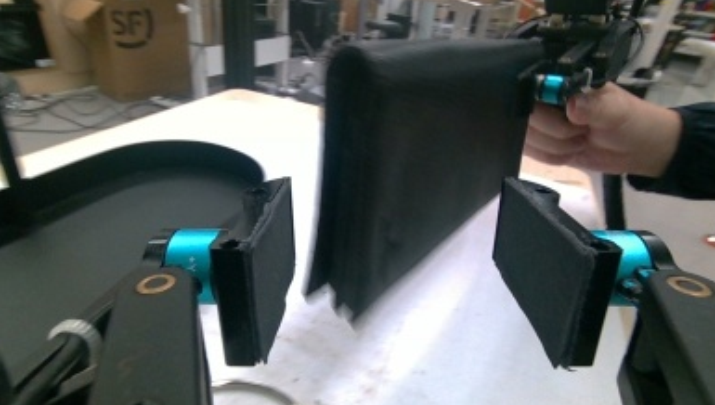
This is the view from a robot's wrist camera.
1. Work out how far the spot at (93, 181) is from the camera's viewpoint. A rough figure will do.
Looking through the camera, the spot at (93, 181) is about 35 cm away.
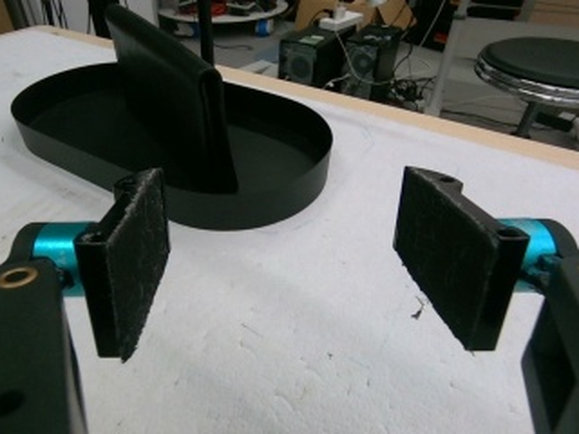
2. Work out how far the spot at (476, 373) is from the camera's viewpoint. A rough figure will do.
Looking through the camera, the spot at (476, 373) is about 19 cm away.
